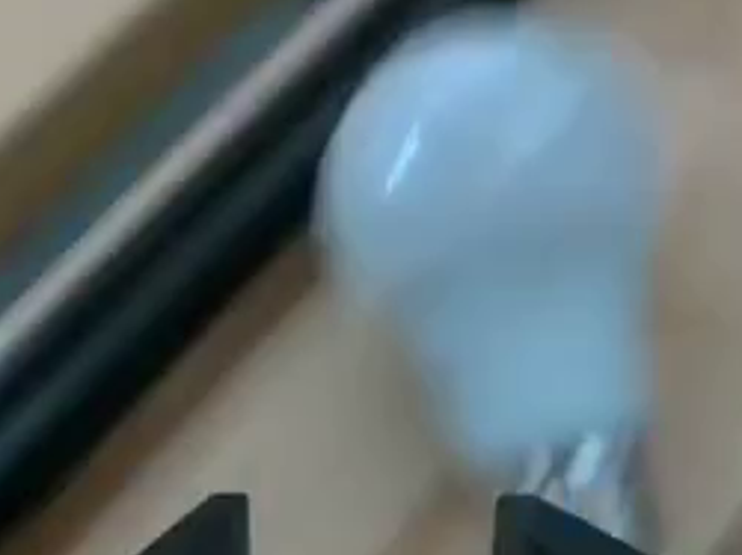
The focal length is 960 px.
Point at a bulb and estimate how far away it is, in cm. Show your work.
Pixel: (494, 155)
Endpoints: (335, 268), (649, 280)
Size in the image = √((649 − 335)² + (280 − 268)²) = 314 px
Physical size ≈ 5.3 cm
Distance from the camera = focal length × physical size / size in the image = 960 × 5.3 / 314 = 16.2 cm
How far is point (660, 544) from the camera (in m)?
0.169
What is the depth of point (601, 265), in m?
0.155
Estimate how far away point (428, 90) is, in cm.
15.6
